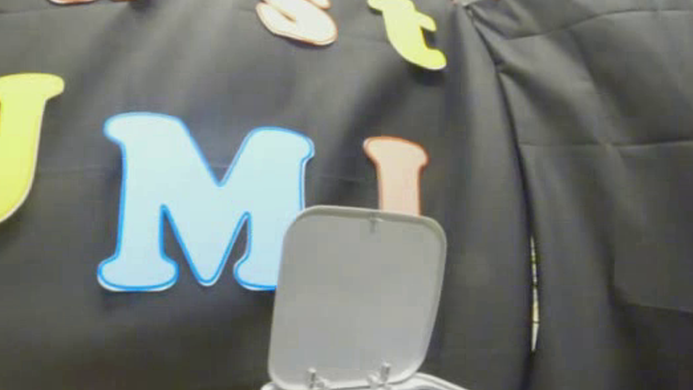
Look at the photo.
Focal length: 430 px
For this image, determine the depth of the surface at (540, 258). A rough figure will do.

Looks like 42in.

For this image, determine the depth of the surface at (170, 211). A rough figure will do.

Looks like 26in.

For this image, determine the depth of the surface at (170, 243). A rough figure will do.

Looks like 26in.

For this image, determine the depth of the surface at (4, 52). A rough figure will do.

Looks like 22in.

